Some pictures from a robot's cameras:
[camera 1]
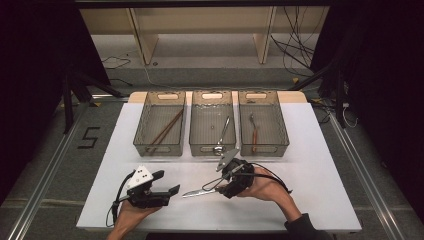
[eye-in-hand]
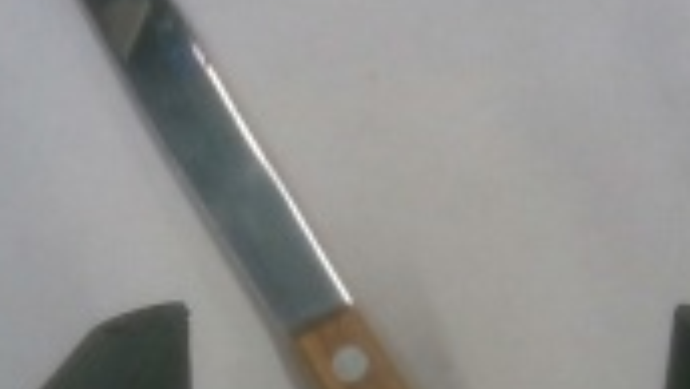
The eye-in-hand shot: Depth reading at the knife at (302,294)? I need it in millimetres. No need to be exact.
154

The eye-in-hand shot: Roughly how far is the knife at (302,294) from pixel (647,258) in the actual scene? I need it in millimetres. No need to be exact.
64

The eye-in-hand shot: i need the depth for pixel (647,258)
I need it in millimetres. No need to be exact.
161

